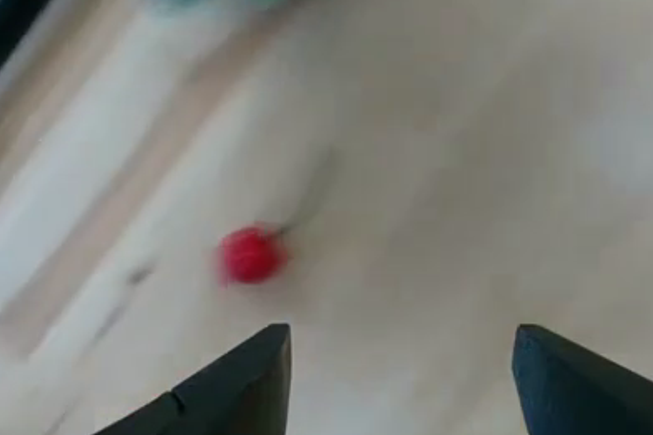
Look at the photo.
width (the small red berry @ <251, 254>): 0.026 metres.
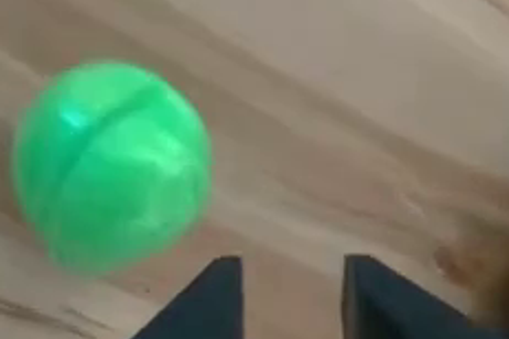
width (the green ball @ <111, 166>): 0.049 metres.
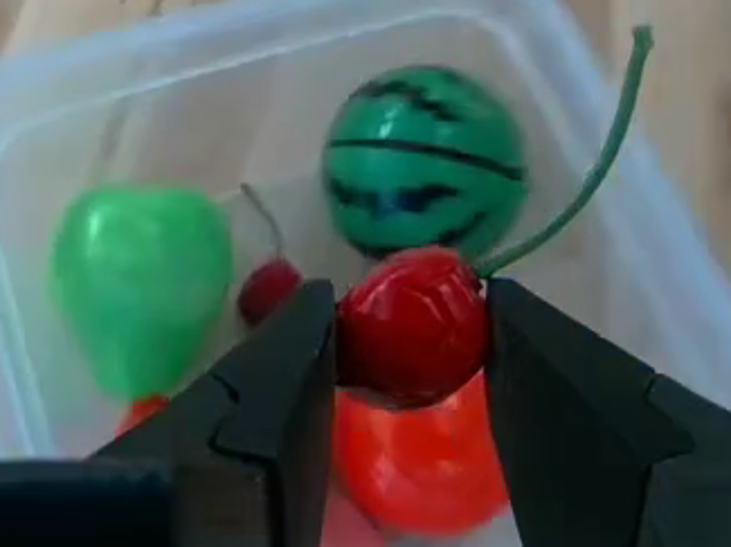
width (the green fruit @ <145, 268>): 0.047 metres.
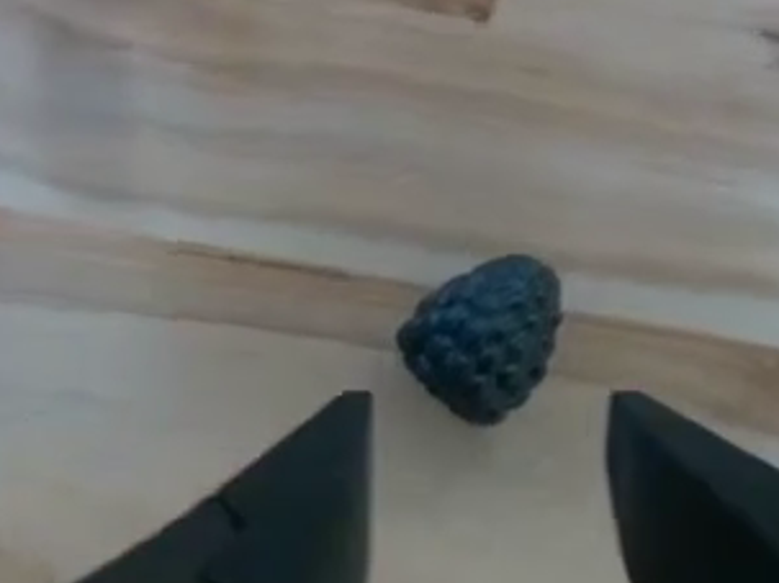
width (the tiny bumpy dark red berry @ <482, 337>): 0.027 metres.
